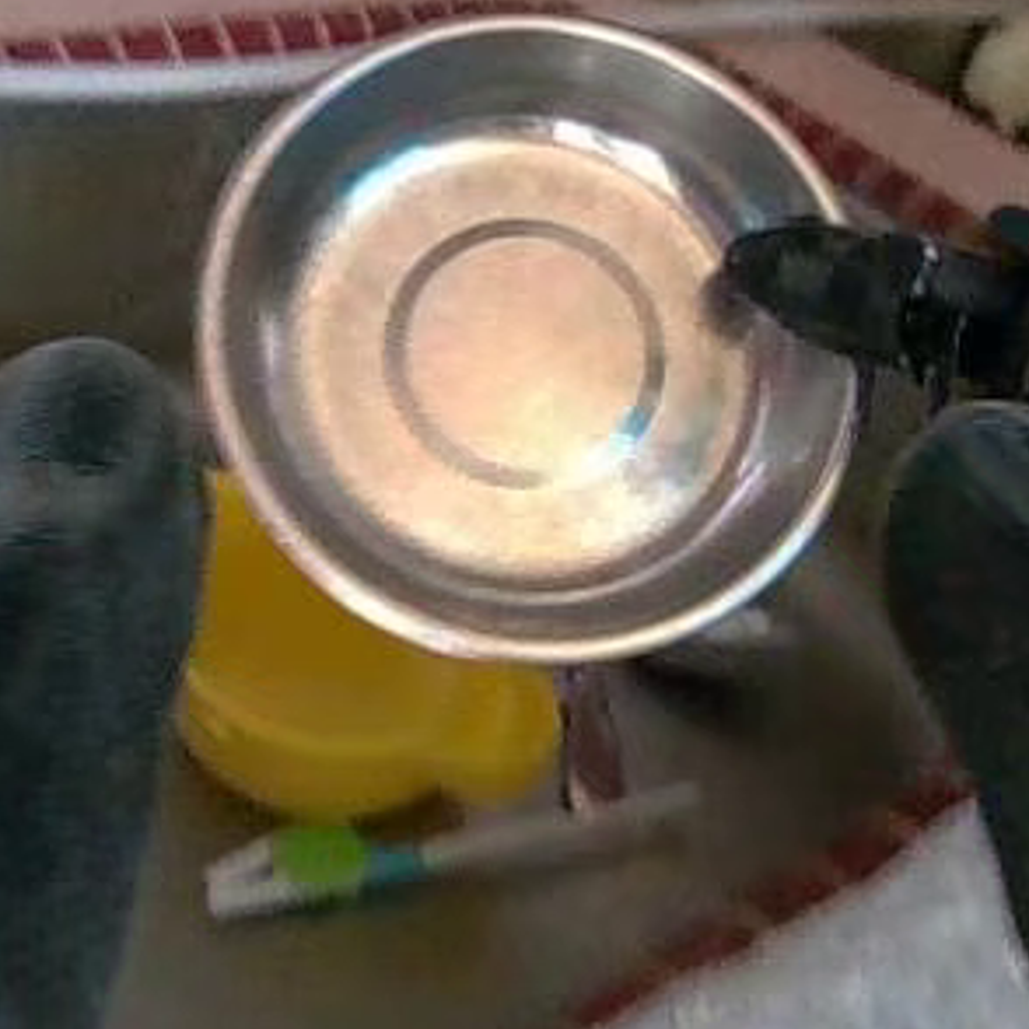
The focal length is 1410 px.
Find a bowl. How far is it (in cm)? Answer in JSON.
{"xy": [498, 404], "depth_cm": 34.6}
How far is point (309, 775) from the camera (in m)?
0.392
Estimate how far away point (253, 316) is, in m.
0.334
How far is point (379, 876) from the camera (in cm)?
39.6
